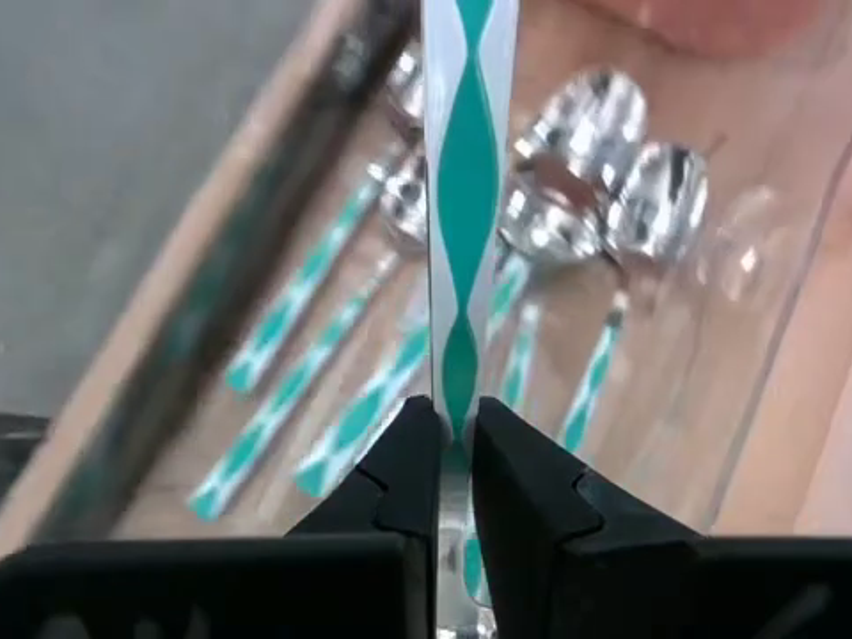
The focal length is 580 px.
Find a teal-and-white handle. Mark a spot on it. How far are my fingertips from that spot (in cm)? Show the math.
Where the fingertips would meet: pixel (454, 427), depth ≈ 11.0 cm
Teal-and-white handle: pixel (212, 496), depth ≈ 21.6 cm
Ahead = object depth - fingertip depth = 21.6 - 11.0 = 10.6 cm
Right of the fingertips ≈ -8.1 cm
Down from the fingertips ≈ 4.5 cm
Distance = √(ahead² + right² + down²) = √(10.6² + (-8.1)² + 4.5²) = 14.1 cm
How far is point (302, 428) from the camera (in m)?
0.219
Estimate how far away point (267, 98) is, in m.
0.249
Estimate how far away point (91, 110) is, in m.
1.218
